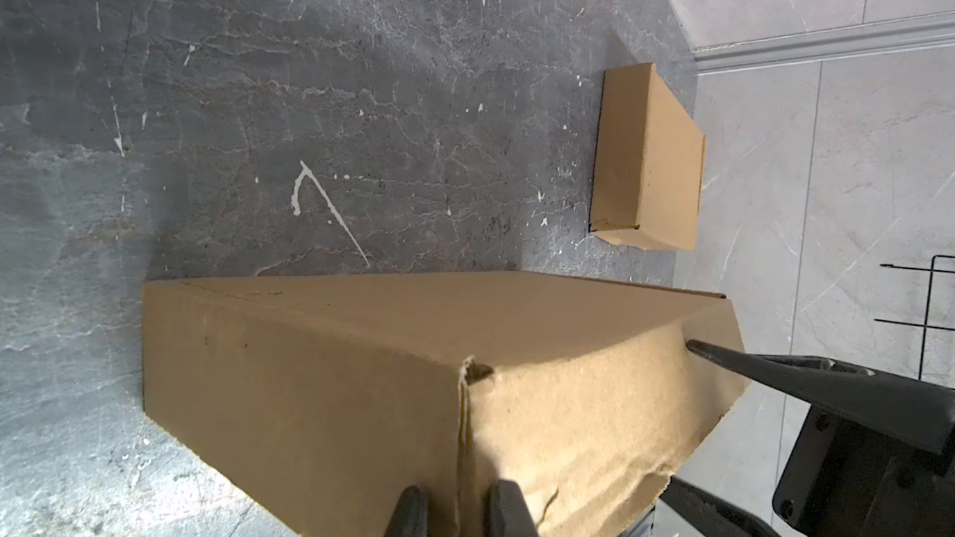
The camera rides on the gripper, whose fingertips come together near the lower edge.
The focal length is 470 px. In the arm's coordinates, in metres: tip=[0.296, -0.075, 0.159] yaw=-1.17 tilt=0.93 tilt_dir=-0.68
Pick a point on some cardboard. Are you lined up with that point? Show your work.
Cardboard: pixel (342, 390)
Spot straight below the gripper: (168, 361)
Error right in the image ≈ -0.007 m (measured in the arm's xy plane; from this camera angle, the point appears right of the landing spot)
Error up in the image ≈ 0.020 m (measured in the arm's xy plane; from this camera angle, the point appears below the landing spot)
Image right, in the arm's axes = (cos(yaw), sin(yaw)) = (cos(-1.17), sin(-1.17)) = (0.390, -0.921)
Image up, in the arm's axes = (-sin(yaw), cos(yaw)) = (0.921, 0.390)
Move = error right × image right + error up × image up = -0.007 × (0.390, -0.921) + 0.020 × (0.921, 0.390) = (0.016, 0.014) m
Goal = tip + move = (0.296, -0.075) + (0.016, 0.014) = (0.312, -0.061) m
Length of the move = √(0.016² + 0.014²) = 0.021 m
Lined up (within 0.02 m)? 0.021 ≥ 0.02, so no
